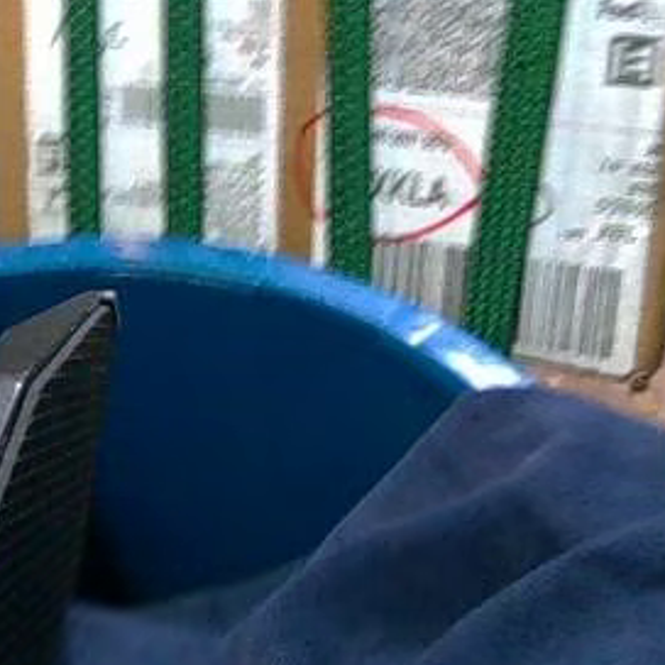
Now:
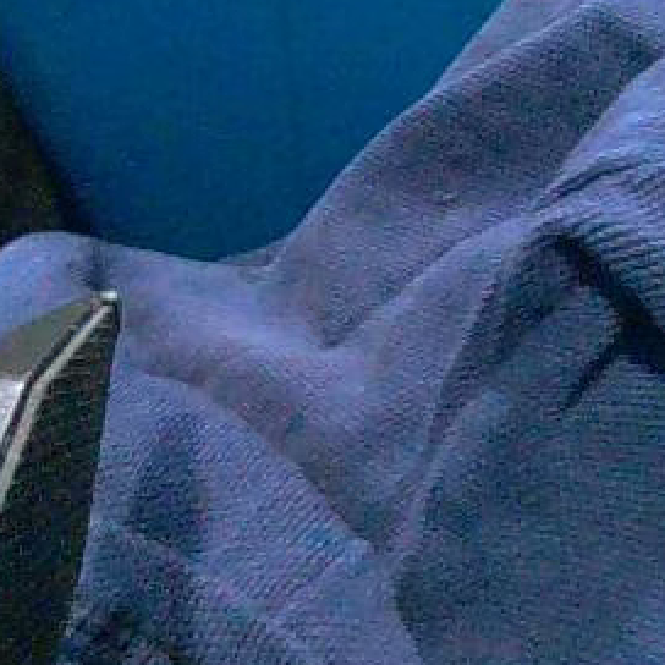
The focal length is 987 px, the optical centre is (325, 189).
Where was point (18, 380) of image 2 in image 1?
on the gripper
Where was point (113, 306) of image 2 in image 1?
on the gripper
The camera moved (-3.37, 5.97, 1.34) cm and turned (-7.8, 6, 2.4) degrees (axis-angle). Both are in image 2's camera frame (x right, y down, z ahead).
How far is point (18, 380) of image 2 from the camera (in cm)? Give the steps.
Same point in image 1: it moves with the camera, so can't triangulate
Depth by eye ≈ 8.6 cm
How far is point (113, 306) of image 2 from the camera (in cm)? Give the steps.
Same point in image 1: it moves with the camera, so can't triangulate
Depth by eye ≈ 10.7 cm
